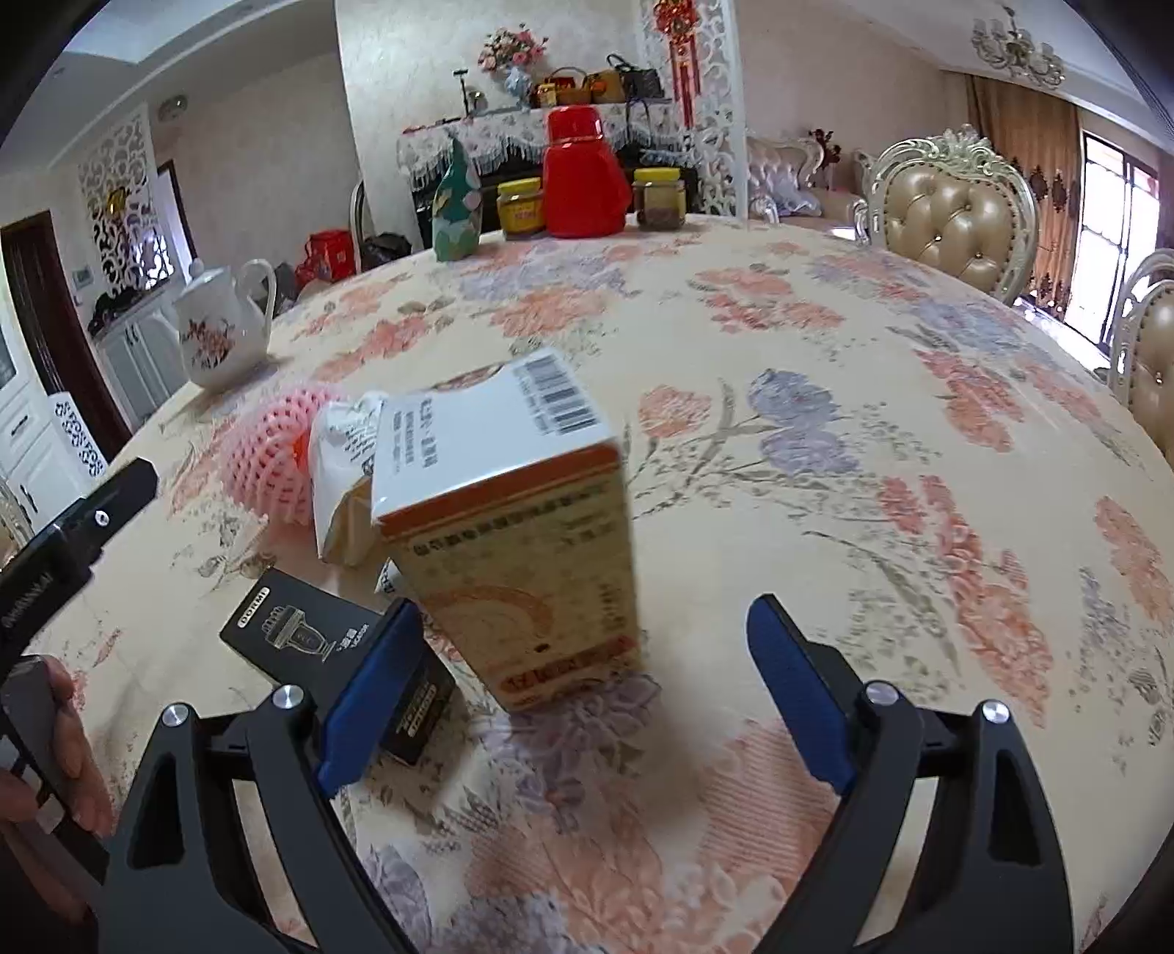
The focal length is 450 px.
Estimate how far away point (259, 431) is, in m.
0.193
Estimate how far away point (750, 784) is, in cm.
11.2
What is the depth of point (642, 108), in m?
1.883
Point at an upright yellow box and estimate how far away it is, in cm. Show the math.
Position in the image: (513, 543)
Edges: (400, 571), (627, 500)
Size in pixels = sqrt((627 - 400)^2 + (571 - 500)^2) = 238 px
Actual size ≈ 5.0 cm
Distance = focal length * actual size / size in pixels = 450 * 5.0 / 238 = 9.5 cm
